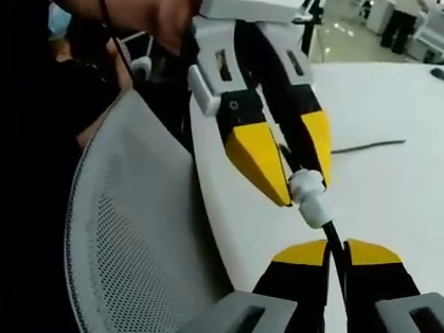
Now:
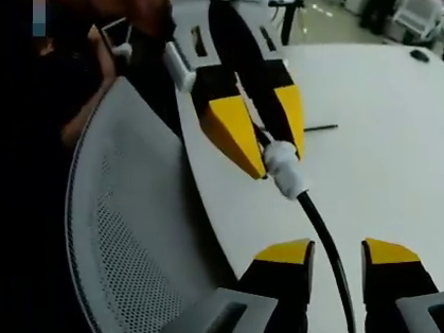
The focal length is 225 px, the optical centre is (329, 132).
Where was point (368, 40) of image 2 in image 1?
[389, 59]
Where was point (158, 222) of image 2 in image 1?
[162, 232]
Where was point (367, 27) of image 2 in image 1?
[388, 46]
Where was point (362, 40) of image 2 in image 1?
[383, 59]
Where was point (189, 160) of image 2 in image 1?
[198, 175]
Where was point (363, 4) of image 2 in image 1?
[384, 23]
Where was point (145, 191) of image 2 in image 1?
[151, 201]
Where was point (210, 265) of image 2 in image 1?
[212, 280]
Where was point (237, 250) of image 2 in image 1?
[242, 268]
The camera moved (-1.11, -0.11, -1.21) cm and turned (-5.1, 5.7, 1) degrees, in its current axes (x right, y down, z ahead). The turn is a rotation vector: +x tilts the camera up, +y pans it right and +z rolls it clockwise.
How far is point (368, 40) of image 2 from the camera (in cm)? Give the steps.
In image 1: (389, 59)
Lens distortion: too large to triangulate
Depth by eye ≈ 302.5 cm
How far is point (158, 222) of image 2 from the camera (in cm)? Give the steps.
In image 1: (162, 232)
Lens distortion: too large to triangulate
Depth by eye ≈ 19.2 cm
